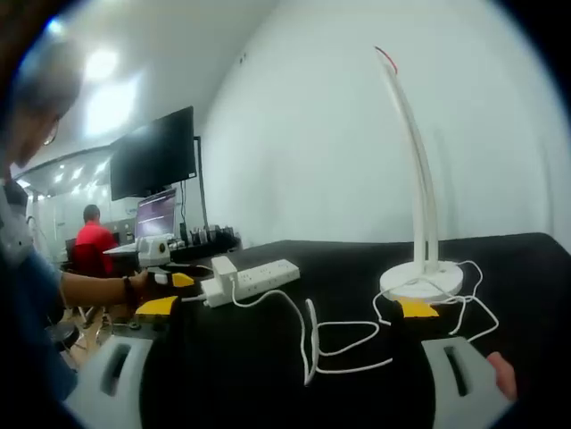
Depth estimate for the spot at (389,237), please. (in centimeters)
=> 57 centimeters
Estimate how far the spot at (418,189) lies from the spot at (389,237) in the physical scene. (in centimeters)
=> 39 centimeters
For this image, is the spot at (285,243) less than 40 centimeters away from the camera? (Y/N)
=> N
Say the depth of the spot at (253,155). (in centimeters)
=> 122 centimeters
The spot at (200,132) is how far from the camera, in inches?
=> 101 inches
